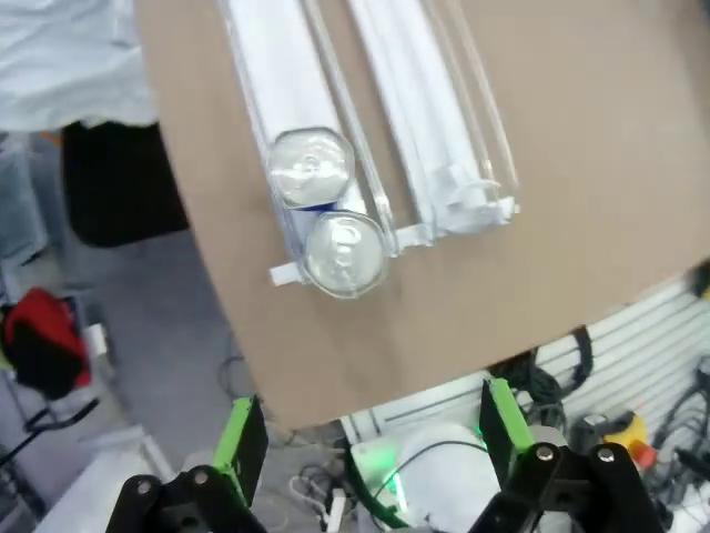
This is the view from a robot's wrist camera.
How much distance separates the camera from the spot at <397, 69>?
=> around 34.9 cm
How much distance separates the camera from the spot at <478, 272>?
=> around 39.0 cm
How much distance separates the camera from the spot at <63, 512>?
=> around 92.5 cm
How much distance separates the camera from the spot at <69, 380>?
=> around 107.1 cm
How much distance separates the camera from the spot at <275, 53>?
=> around 34.0 cm
How much distance separates the camera from the spot at <193, 22>?
=> around 33.2 cm
What's the 3D distance the spot at <397, 69> to the spot at <478, 272>?
=> around 21.4 cm
What's the distance from my viewpoint to the spot at <550, 31>?
=> around 35.6 cm
